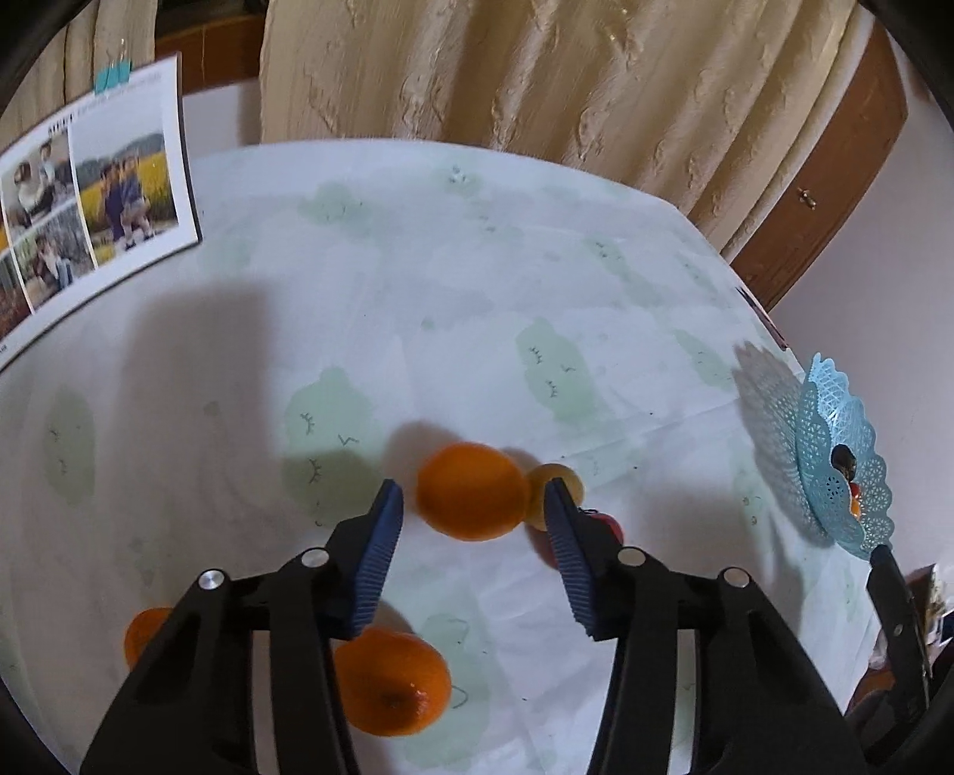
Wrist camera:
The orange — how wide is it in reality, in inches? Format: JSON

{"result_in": 1.6}

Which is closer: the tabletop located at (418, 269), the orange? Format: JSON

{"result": "orange"}

